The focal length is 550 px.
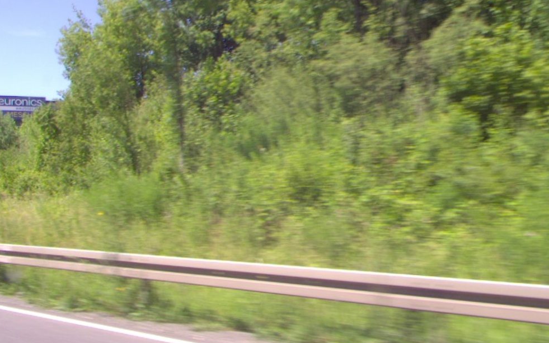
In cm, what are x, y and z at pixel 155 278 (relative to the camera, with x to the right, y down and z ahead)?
(-152, 132, 703)

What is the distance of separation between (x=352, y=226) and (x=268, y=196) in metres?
2.26

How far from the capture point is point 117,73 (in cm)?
2449

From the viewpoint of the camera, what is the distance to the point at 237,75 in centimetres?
2163

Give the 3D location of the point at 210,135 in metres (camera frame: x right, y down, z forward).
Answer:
(-2.29, -1.24, 19.83)

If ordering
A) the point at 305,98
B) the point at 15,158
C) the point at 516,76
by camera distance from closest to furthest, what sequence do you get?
the point at 516,76 → the point at 305,98 → the point at 15,158

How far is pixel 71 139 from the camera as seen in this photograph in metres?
30.0

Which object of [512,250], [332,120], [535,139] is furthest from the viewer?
[332,120]

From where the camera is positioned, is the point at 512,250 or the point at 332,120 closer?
the point at 512,250

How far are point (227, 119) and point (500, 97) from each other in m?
10.4

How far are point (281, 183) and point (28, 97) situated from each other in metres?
71.3

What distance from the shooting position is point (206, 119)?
22078 mm

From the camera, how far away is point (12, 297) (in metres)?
8.76

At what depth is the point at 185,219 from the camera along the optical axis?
43.0 feet

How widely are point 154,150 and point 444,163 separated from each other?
56.0 feet

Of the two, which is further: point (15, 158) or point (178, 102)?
point (15, 158)

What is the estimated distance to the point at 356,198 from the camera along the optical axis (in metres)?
12.2

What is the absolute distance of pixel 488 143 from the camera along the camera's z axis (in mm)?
12345

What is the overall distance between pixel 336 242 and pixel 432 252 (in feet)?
5.67

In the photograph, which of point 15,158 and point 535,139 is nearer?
point 535,139

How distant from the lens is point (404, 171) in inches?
472

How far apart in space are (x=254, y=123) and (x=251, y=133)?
1.27 ft

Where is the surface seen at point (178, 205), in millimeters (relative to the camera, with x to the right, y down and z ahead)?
(-2351, 796, 13556)
